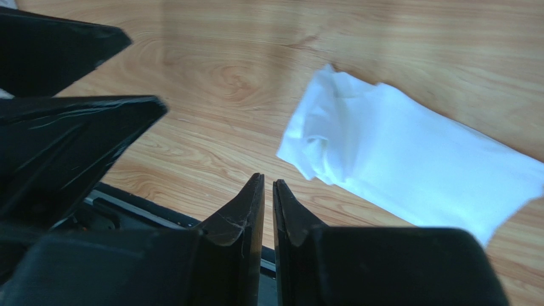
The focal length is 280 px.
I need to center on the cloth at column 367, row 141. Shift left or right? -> Right
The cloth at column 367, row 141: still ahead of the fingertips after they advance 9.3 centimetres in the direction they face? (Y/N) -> N
